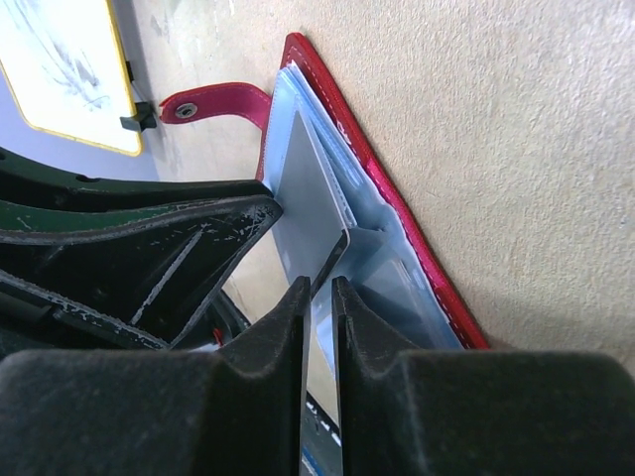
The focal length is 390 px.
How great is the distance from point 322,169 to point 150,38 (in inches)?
13.35

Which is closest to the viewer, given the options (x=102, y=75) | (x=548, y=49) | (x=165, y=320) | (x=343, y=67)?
(x=548, y=49)

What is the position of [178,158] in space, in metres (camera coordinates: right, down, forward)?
(-0.162, -0.094, 0.430)

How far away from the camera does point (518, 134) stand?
7.9 centimetres

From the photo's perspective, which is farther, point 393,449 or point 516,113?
point 516,113

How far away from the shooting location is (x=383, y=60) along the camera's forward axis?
0.351ft

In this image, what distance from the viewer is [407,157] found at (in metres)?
0.110

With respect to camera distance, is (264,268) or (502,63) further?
(264,268)

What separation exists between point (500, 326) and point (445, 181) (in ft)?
0.129

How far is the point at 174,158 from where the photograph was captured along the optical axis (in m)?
0.447

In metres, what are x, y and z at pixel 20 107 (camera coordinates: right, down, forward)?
(-0.413, -0.185, 0.524)

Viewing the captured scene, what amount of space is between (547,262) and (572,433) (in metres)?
0.060

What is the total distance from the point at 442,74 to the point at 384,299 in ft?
0.222

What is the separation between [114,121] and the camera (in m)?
0.467

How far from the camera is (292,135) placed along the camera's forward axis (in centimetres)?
14.8

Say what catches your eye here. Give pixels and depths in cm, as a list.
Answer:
- pale leaf (315, 199): 14.2 cm

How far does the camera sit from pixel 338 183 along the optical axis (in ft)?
0.423

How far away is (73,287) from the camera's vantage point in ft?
0.482
